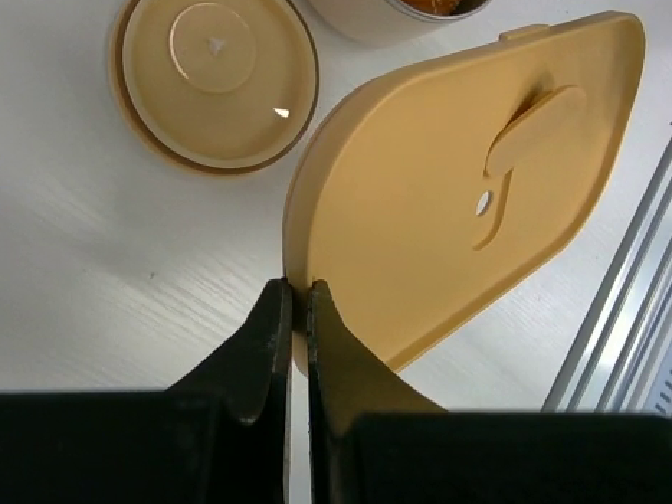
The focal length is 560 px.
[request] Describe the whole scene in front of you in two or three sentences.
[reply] My dark gripper fingers are at the edge of a large, flat, yellowish-tan piece with a pointed end and a raised tab on its face, above a pale surface. A round, amber-tan dish or lid sits at the upper left, and part of a light-coloured container with something orange-brown inside shows at the top. Metallic rails run along the right side.
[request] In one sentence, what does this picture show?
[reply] It shows a dark gripper at the edge of a flat yellowish-tan piece, with a round amber-tan dish or lid and part of a container nearby on a pale surface.
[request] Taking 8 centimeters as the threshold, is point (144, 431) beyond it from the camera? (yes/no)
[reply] No.
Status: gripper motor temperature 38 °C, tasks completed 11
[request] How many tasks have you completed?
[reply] 11 tasks
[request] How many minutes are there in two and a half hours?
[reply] There are 150 minutes in two and a half hours.
